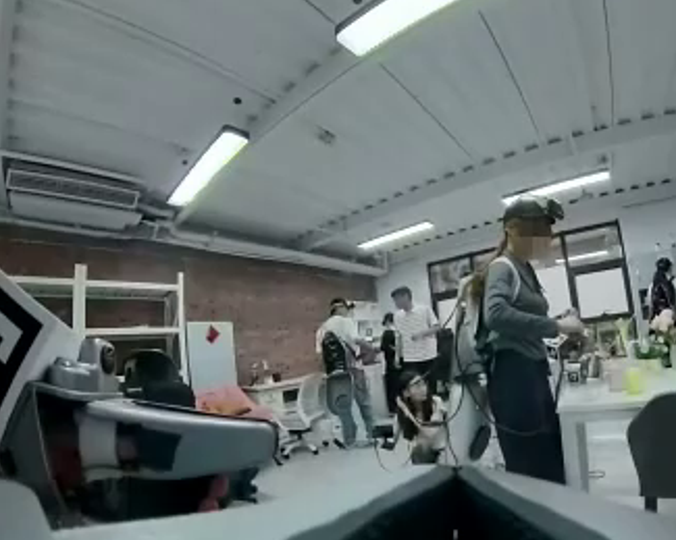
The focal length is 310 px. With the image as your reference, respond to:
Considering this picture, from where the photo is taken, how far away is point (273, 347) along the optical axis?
4584mm

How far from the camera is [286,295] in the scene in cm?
496.4

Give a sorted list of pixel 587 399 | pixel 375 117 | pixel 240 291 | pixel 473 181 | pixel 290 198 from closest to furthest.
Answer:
1. pixel 587 399
2. pixel 375 117
3. pixel 473 181
4. pixel 290 198
5. pixel 240 291

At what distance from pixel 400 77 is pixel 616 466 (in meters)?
3.19

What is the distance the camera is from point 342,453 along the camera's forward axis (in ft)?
9.81

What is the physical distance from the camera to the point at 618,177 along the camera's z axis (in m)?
2.92

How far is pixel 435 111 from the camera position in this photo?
2431 mm

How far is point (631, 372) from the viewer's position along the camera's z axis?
72.6 centimetres

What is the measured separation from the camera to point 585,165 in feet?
9.23

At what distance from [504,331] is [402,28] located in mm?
1489

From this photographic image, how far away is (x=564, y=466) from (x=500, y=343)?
1.794 ft

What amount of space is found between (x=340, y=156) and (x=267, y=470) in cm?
309.0

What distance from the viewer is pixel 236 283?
4.52m

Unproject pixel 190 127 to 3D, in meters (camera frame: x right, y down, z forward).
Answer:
(-1.263, -1.160, 2.632)

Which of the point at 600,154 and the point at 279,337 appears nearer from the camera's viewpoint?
the point at 600,154

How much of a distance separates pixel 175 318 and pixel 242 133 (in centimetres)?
215.7

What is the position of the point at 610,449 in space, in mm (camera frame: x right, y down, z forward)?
(1941, 1359, 1488)

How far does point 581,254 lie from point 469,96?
3166 millimetres

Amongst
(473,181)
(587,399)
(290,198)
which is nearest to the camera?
(587,399)

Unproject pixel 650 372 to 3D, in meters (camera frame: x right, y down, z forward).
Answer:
(1.255, 0.410, 0.814)

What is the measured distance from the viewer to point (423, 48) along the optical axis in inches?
72.97

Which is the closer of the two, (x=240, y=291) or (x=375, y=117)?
(x=375, y=117)
